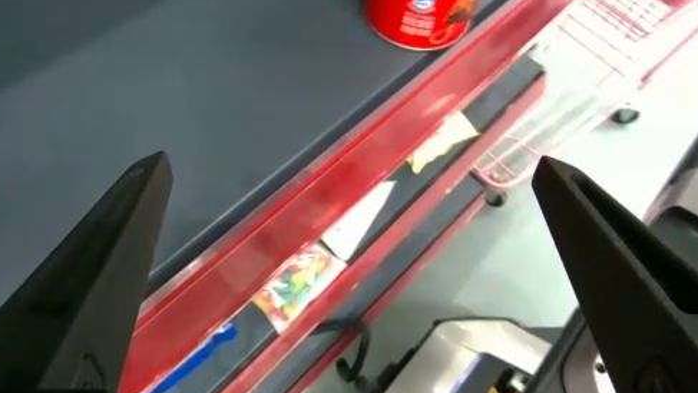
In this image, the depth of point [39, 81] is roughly 10 in.
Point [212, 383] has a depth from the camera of 22 in.
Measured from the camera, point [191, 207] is 9 in away.
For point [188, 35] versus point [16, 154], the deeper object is point [188, 35].
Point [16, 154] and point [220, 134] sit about 4 in from each other.
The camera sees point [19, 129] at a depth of 9 in.
